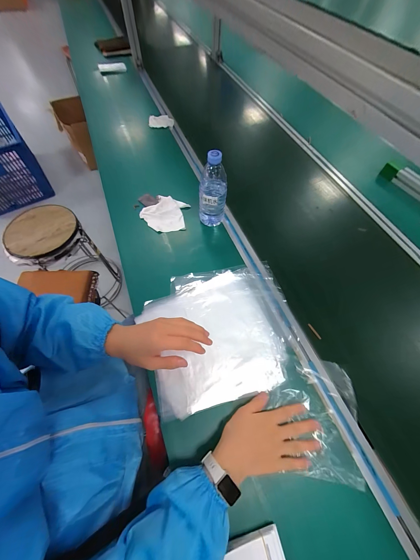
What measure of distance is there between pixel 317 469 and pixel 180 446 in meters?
0.238

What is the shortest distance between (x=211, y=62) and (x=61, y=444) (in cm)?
185.9

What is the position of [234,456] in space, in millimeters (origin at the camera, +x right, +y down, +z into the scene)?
(37, 265, 330)

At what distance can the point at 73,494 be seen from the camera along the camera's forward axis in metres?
0.321

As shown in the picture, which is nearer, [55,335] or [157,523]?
[157,523]

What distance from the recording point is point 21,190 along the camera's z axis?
151.0 centimetres

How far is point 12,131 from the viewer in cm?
164.5

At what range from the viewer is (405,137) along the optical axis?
149.5 cm

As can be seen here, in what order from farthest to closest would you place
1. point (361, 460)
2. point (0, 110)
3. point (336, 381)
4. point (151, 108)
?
1. point (0, 110)
2. point (151, 108)
3. point (336, 381)
4. point (361, 460)

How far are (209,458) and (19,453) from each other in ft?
0.785

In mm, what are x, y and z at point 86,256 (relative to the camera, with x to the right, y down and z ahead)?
(-755, -146, 1350)

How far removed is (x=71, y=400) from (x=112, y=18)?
7.540ft

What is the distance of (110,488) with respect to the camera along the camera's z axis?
14.24 inches

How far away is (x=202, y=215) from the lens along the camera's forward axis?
24.33 inches

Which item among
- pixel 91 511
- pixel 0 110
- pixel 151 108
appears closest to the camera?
pixel 91 511

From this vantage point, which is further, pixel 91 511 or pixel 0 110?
pixel 0 110

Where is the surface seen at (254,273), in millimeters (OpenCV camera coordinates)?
(110, -16, 550)

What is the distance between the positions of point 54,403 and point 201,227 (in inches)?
20.27

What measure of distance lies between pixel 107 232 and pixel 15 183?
0.634 m

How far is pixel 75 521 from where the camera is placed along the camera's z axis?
12.37 inches

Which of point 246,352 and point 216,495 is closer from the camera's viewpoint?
point 216,495

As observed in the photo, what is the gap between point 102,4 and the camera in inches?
60.83

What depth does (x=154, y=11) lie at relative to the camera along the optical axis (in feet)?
5.610
